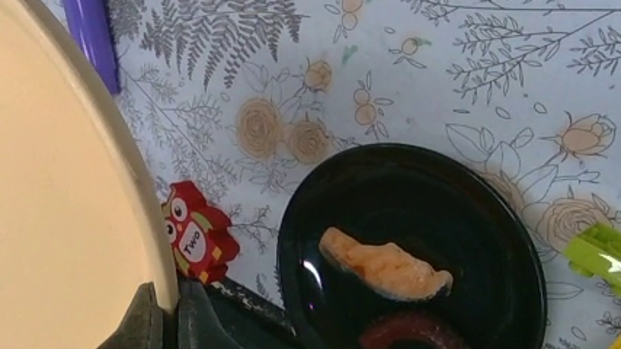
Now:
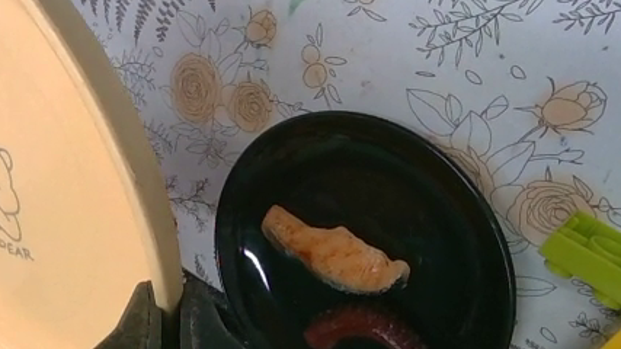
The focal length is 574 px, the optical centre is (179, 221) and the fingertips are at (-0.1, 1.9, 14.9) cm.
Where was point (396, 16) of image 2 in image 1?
[434, 64]
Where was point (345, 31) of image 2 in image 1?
[391, 77]
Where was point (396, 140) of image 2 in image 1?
[438, 166]
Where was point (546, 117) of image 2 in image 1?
[565, 144]
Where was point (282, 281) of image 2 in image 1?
[339, 293]
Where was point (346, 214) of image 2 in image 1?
[396, 232]
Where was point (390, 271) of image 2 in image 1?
[435, 280]
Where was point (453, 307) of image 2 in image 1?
[492, 310]
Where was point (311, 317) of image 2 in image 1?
[366, 324]
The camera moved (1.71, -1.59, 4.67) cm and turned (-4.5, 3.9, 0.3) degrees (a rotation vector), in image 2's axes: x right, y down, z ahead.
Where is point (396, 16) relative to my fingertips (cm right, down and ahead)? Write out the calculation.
In image 1: (434, 64)
Lens distortion: small
With the camera's turn undone = (434, 64) rotated by (4.5, -3.9, -0.3) degrees = (393, 18)
Shift in x = 393 - 396 = -3 px, too small to triangulate
Estimated depth: about 23.4 cm
Right of the camera = (x - centre x) * depth / focal length = (396 - 179) * 23.4 / 574 = 8.8 cm
Down from the camera = (y - centre y) * depth / focal length = (16 - 221) * 23.4 / 574 = -8.4 cm
Offset = (right, down, depth) - fingertips = (8.8, -8.4, 23.4) - (-0.1, 1.9, 14.9) = (8.9, -10.3, 8.5) cm
If I closed now, would that point be between the fingertips? no
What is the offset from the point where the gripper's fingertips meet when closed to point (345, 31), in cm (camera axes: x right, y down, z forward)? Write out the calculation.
In image 1: (391, 77)
Lens distortion: small
With the camera's turn undone = (391, 77) rotated by (4.5, -3.9, -0.3) degrees = (351, 31)
Shift in x = 351 - 345 = 6 px, too small to triangulate
Estimated depth: about 25.1 cm
Right of the camera = (x - centre x) * depth / focal length = (345 - 179) * 25.1 / 574 = 7.3 cm
Down from the camera = (y - centre y) * depth / focal length = (31 - 221) * 25.1 / 574 = -8.3 cm
Offset = (right, down, depth) - fingertips = (7.3, -8.3, 25.1) - (-0.1, 1.9, 14.9) = (7.4, -10.2, 10.2) cm
If I closed now, would that point be between the fingertips? no
